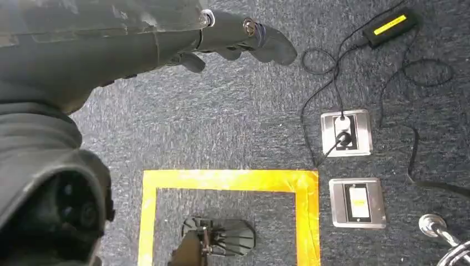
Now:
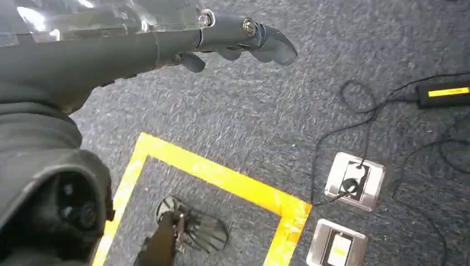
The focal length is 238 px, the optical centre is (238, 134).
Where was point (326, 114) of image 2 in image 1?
[297, 86]
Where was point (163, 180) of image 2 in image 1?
[178, 205]
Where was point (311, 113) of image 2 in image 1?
[284, 91]
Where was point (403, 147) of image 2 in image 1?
[374, 86]
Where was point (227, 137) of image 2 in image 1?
[221, 143]
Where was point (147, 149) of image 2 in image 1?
[154, 183]
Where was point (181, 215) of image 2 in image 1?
[204, 228]
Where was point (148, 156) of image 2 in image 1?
[157, 189]
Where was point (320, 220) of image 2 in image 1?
[330, 181]
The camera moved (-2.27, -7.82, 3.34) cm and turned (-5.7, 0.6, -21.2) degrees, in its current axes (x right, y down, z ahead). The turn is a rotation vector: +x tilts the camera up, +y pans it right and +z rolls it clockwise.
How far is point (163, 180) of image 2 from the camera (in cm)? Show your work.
Match in image 1: (178, 205)
Lens distortion: small
Without the rotation = (178, 205) rotated by (5.7, -0.6, 21.2) degrees = (160, 154)
Disparity in y = 154 - 180 = -26 px
Pixels from centre = 154 - 134 = 20 px
Depth = (focal length · move down - pixels from centre · move ahead) / disparity = (238 · (-7.82) - 20 · 3.34) / (-26) = (-1861.16 - 66.8) / (-26) = -1927.96 / (-26) = 74.2 cm
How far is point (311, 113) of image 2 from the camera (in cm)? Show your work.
Match in image 1: (284, 91)
Lens distortion: small
Without the rotation = (284, 91) rotated by (5.7, -0.6, 21.2) degrees = (299, 86)
Disparity in y = 86 - 113 = -27 px
Pixels from centre = 86 - 134 = -48 px
Depth = (focal length · move down - pixels from centre · move ahead) / disparity = (238 · (-7.82) - (-48) · 3.34) / (-27) = (-1861.16 - (-160.32)) / (-27) = -1700.84 / (-27) = 63.0 cm
